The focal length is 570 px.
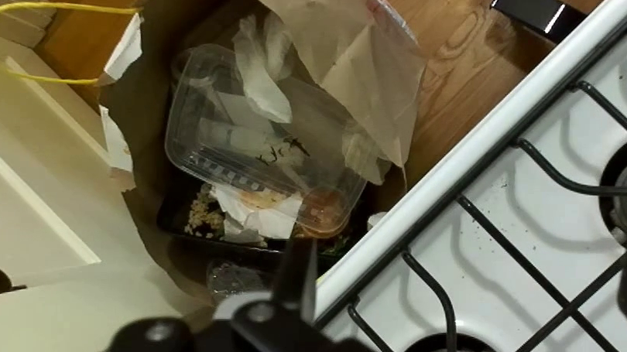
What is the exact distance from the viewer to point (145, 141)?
0.61 meters

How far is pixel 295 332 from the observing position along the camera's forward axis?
10.9 cm

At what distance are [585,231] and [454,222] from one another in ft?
0.33

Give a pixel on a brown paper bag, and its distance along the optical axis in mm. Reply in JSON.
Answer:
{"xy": [355, 35], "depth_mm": 607}

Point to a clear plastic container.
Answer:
(223, 112)

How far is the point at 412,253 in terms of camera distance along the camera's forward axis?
458mm

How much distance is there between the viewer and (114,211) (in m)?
1.15

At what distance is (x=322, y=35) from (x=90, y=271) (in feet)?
2.00

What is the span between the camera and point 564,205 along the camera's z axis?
1.405ft

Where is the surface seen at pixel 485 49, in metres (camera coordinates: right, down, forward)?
(0.410, -0.300, 1.336)

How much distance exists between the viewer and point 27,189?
98.1 cm

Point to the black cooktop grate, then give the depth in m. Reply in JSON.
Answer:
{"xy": [567, 304], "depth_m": 0.419}

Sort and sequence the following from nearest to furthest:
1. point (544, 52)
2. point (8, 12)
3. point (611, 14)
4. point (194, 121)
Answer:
point (611, 14) → point (194, 121) → point (544, 52) → point (8, 12)

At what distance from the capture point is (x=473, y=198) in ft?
1.47

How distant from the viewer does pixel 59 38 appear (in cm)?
163.9

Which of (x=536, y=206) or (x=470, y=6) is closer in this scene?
(x=536, y=206)

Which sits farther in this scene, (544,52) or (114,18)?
(114,18)

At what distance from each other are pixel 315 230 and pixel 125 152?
0.698 feet

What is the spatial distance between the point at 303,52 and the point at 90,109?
3.934ft

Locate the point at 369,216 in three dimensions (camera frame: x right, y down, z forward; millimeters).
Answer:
(66, 47, 655)
